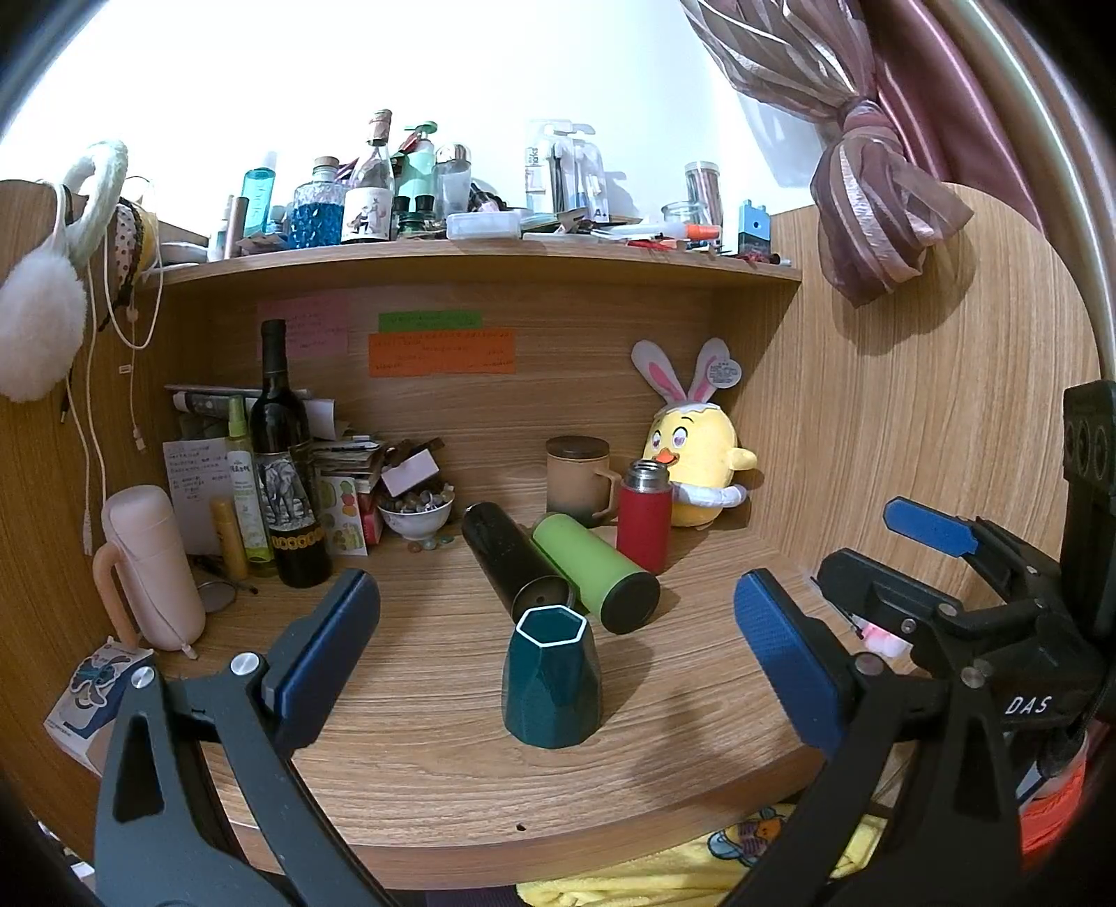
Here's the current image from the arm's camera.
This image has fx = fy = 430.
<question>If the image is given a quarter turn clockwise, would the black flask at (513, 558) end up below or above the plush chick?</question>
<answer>above</answer>
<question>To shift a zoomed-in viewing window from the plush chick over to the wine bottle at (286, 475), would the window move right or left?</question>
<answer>left</answer>
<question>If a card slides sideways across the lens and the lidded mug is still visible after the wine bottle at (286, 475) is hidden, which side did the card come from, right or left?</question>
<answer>left</answer>
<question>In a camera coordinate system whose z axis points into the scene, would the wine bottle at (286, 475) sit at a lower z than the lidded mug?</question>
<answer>yes</answer>
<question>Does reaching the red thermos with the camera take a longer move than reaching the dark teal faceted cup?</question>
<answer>yes</answer>
